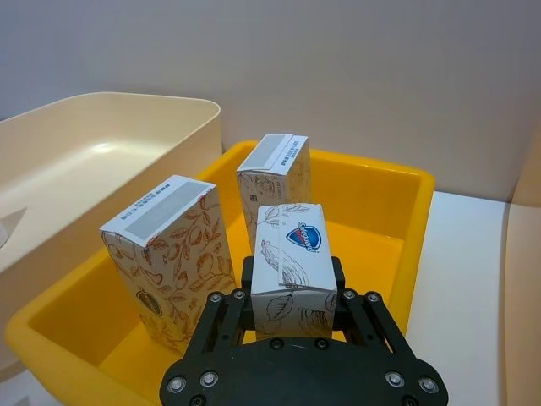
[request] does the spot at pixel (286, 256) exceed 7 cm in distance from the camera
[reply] yes
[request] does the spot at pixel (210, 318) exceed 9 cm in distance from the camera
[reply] yes
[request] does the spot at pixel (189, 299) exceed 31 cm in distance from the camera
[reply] no
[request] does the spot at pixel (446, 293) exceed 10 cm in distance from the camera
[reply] yes
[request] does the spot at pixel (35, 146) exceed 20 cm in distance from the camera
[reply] yes
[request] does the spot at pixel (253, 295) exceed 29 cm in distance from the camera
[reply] no
